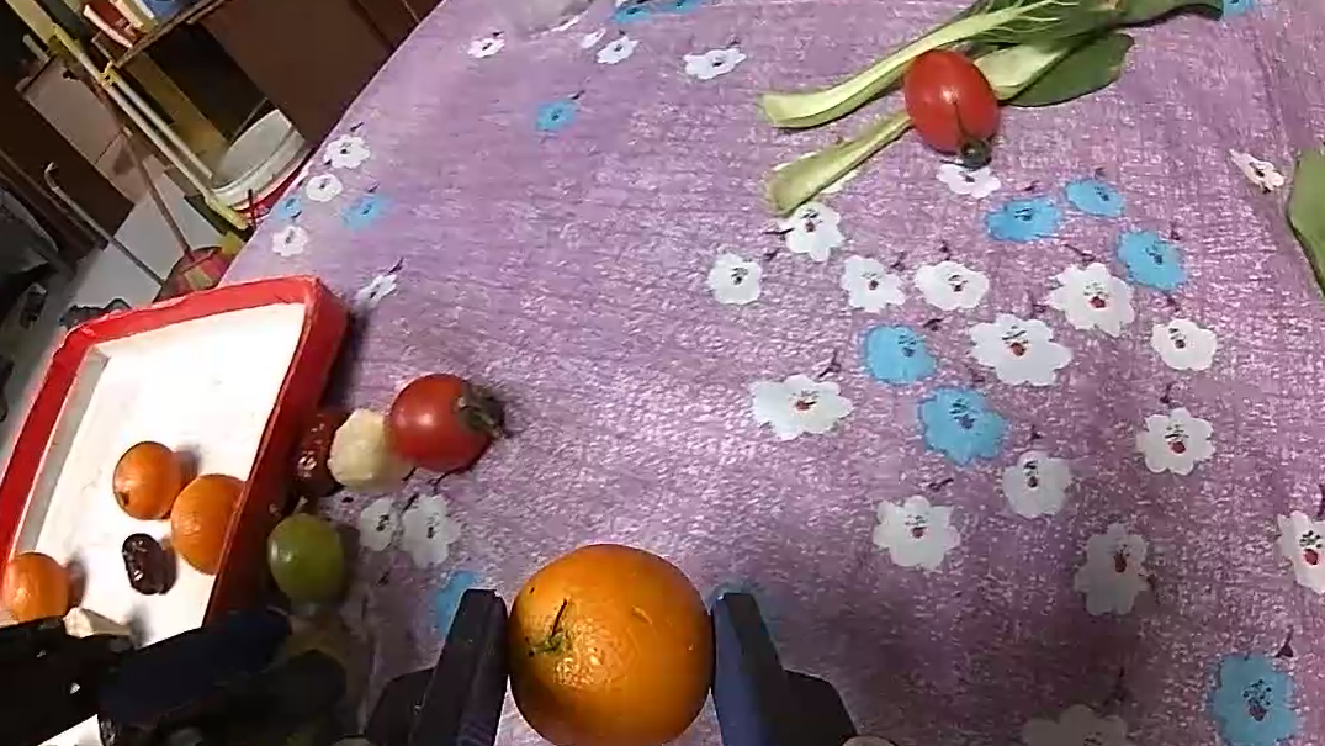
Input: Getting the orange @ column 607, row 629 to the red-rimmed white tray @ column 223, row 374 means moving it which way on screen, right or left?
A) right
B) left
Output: B
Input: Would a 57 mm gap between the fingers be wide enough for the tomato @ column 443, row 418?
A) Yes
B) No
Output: A
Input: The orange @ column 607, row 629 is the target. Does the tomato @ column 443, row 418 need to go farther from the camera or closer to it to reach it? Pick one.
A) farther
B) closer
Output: B
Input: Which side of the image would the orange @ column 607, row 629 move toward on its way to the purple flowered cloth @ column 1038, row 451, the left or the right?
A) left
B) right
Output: B
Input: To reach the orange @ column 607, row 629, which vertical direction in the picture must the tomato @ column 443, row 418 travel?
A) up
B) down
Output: B
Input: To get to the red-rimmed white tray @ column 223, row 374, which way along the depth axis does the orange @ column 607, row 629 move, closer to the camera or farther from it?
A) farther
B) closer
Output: A
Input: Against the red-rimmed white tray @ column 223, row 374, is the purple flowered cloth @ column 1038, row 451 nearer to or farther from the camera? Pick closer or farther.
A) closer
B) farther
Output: A
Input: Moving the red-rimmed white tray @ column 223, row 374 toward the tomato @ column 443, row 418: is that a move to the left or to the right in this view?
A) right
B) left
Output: A
